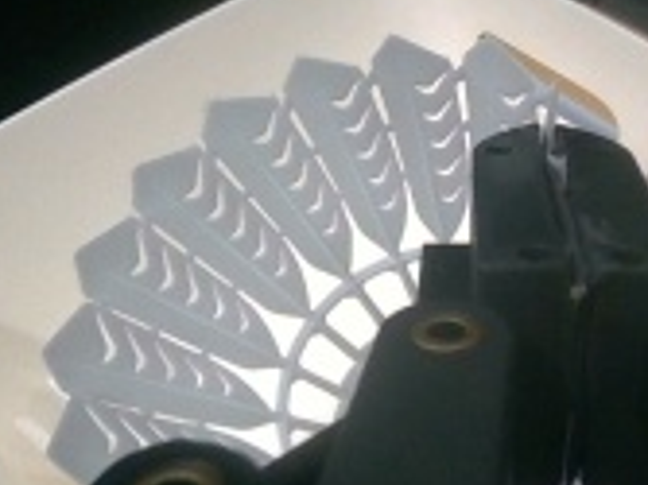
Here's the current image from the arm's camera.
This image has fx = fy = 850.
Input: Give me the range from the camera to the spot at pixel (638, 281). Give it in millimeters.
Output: 75 millimeters
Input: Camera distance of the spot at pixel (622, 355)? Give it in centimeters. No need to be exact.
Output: 8 centimeters
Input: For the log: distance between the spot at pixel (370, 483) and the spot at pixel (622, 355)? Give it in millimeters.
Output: 31 millimeters
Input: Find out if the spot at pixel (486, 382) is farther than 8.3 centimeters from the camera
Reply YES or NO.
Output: NO
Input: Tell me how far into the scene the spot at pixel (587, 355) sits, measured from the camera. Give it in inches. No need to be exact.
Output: 3 inches
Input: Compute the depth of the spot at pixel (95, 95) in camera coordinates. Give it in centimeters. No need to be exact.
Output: 33 centimeters
